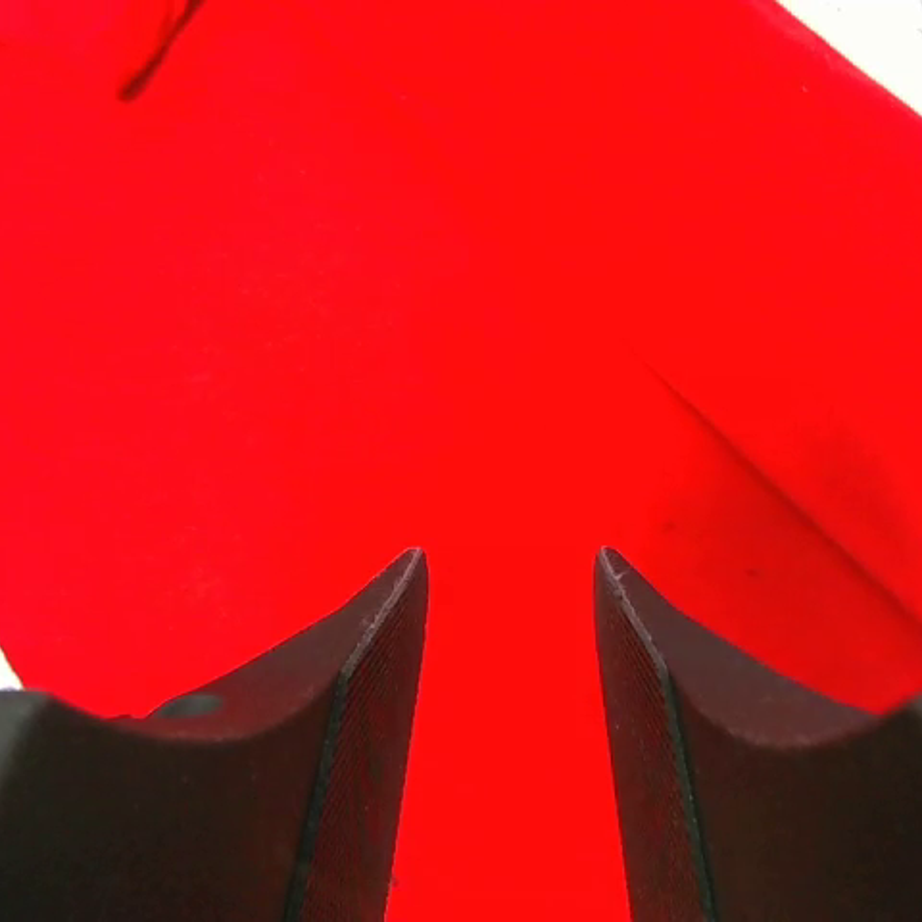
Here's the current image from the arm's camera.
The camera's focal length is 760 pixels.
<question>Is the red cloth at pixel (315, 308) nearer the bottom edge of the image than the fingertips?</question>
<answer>No.</answer>
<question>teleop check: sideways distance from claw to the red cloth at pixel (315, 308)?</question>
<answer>6 centimeters left or so.</answer>
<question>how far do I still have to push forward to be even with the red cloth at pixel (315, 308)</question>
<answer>I'd say 12 centimeters.</answer>
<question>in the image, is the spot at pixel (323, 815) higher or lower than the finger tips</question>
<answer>The spot at pixel (323, 815) is lower in the image.</answer>
